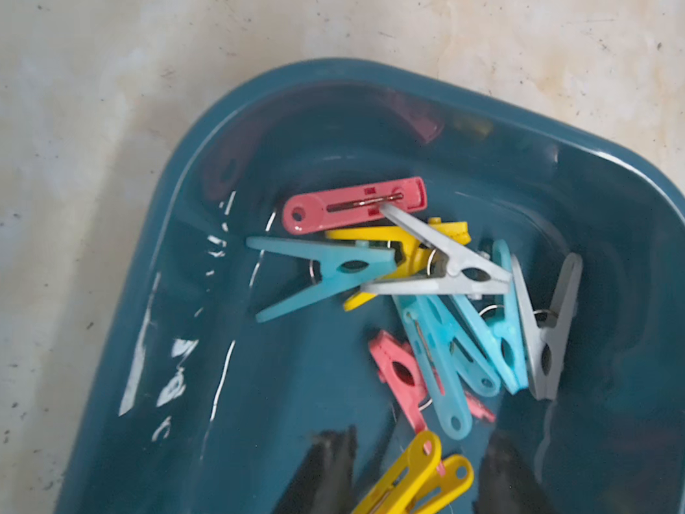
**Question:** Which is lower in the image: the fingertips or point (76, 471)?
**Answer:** Point (76, 471)

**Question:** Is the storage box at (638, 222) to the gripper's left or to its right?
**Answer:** Right

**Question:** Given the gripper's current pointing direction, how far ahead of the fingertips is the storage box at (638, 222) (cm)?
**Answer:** 5.9 cm

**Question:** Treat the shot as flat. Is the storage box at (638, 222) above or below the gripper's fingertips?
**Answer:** Above

